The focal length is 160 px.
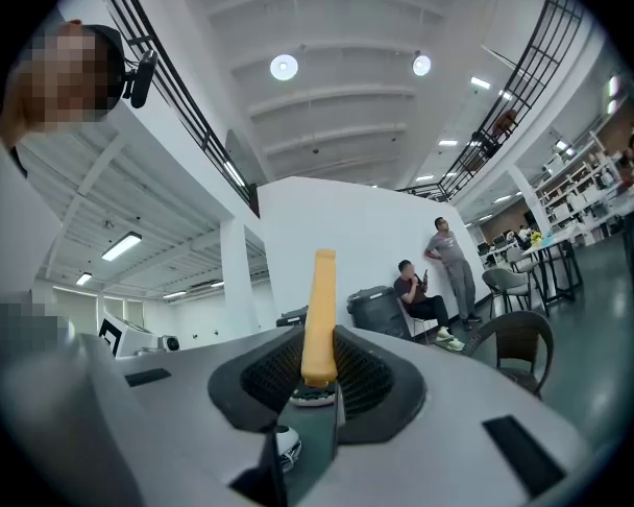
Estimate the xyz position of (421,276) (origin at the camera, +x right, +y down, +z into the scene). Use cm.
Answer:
(174.8, 40.0, 233.7)

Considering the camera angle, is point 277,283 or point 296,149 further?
point 296,149

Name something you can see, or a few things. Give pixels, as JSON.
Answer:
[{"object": "bread", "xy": [319, 312]}]

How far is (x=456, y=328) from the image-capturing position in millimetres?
1832

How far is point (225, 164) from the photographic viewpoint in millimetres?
2130

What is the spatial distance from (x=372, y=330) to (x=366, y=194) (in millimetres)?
2367

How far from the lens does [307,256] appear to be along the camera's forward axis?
2.56m

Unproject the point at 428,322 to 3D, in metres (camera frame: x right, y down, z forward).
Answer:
(1.746, 1.104, 2.072)

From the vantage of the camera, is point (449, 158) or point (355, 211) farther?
point (449, 158)

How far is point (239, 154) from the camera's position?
12.472ft

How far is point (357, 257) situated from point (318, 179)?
5.680 ft

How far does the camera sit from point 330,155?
548.7 cm

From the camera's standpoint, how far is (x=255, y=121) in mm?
3654

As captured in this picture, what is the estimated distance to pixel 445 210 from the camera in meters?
2.66

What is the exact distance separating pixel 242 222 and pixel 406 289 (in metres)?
2.46

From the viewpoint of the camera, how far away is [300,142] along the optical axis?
461.8 centimetres

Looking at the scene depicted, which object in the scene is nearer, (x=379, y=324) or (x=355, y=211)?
(x=379, y=324)

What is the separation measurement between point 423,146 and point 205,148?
6.76 m
